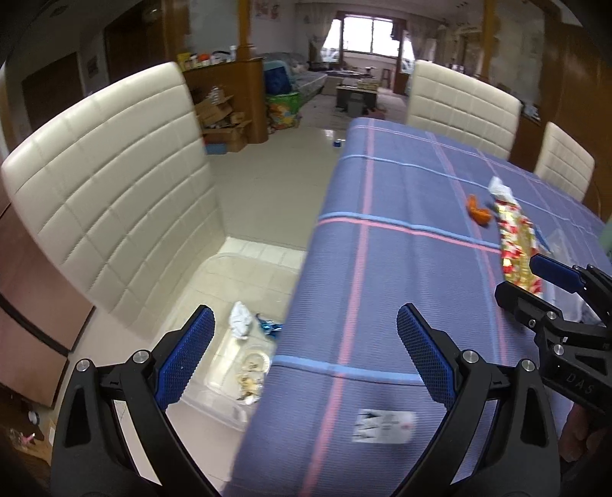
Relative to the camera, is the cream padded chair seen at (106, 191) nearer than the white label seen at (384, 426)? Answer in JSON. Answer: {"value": false}
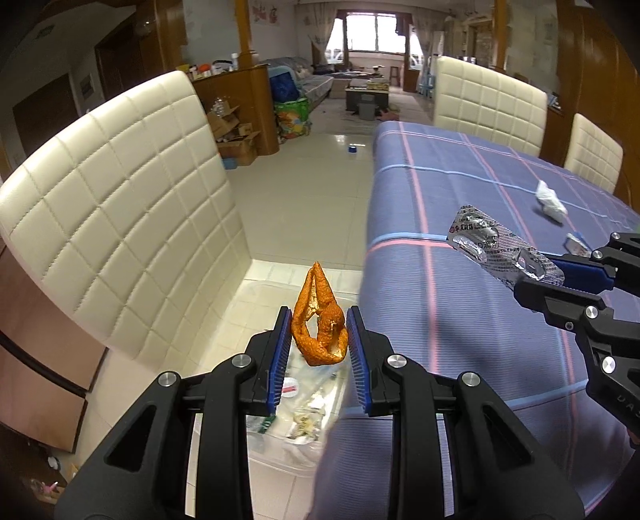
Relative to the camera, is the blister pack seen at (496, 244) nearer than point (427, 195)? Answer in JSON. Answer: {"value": true}
